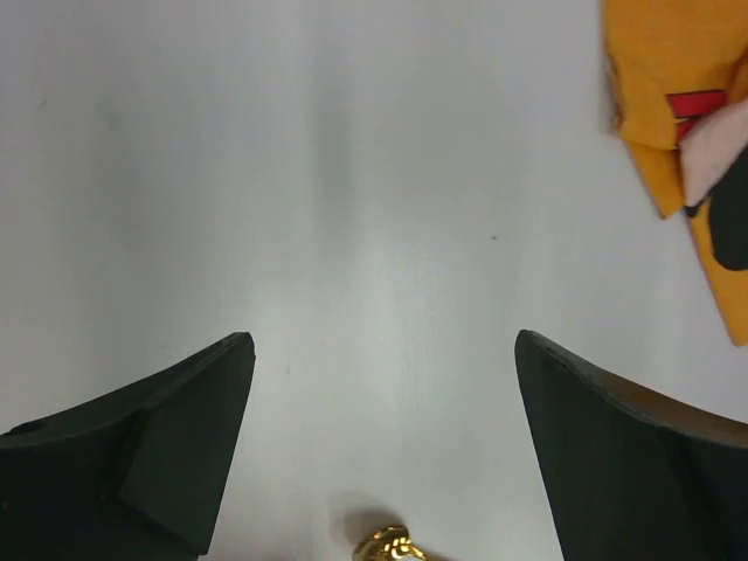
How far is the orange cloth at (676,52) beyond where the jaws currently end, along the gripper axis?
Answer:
Roughly 33.1 cm ahead of the tips.
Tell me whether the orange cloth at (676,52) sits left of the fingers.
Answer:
No.
